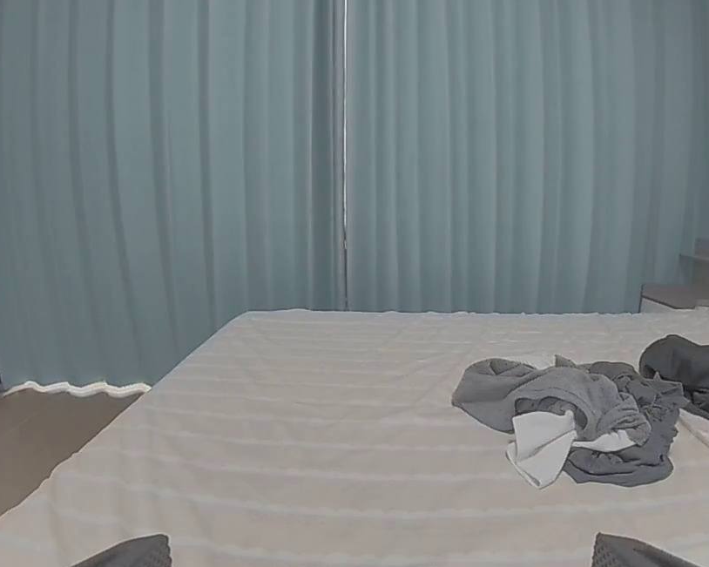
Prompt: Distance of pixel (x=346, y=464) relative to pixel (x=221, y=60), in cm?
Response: Somewhere around 157.6 cm.

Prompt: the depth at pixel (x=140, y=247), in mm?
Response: It's roughly 1736 mm from the lens.

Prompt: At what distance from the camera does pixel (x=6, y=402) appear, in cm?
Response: Its depth is about 171.8 cm.

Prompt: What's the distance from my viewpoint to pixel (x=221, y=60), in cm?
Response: I'd say 160.9 cm.

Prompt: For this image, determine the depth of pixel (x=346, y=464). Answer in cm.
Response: Approximately 59.6 cm.

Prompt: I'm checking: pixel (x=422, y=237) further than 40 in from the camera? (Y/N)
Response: Y

